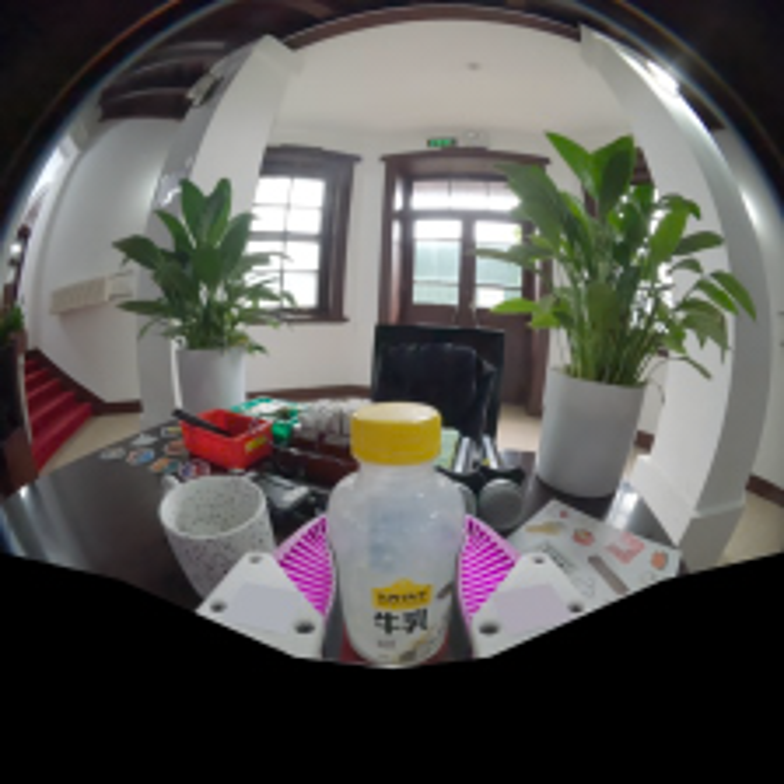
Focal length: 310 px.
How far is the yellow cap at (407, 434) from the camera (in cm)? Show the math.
Physical size ~ 3.0 cm
Opposite edges: (351, 434), (439, 434)
Size in pixels = 439 - 351 = 88 px
Distance = focal length * physical size / size in pixels = 310 * 3.0 / 88 = 10.6 cm
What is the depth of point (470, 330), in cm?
95.8
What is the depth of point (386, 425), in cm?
9.8
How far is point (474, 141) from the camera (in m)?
2.530
